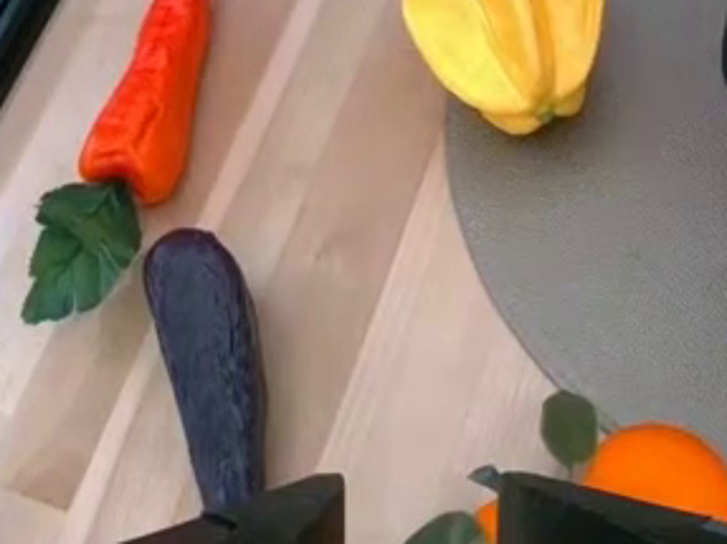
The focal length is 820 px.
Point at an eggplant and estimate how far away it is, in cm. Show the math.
Position in the image: (198, 297)
Edges: (171, 377), (259, 354)
Size in the image = sqrt((259 - 171)^2 + (377 - 354)^2) = 91 px
Real size ≈ 3.3 cm
Distance = focal length * real size / size in the image = 820 * 3.3 / 91 = 29.7 cm
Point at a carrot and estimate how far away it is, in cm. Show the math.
Position in the image: (138, 145)
Edges: (95, 123), (181, 171)
Size in the image = sqrt((181 - 95)^2 + (171 - 123)^2) = 98 px
Real size ≈ 4.1 cm
Distance = focal length * real size / size in the image = 820 * 4.1 / 98 = 34.3 cm
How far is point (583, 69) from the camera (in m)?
0.29
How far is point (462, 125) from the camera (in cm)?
34.5
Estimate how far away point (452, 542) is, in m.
0.24
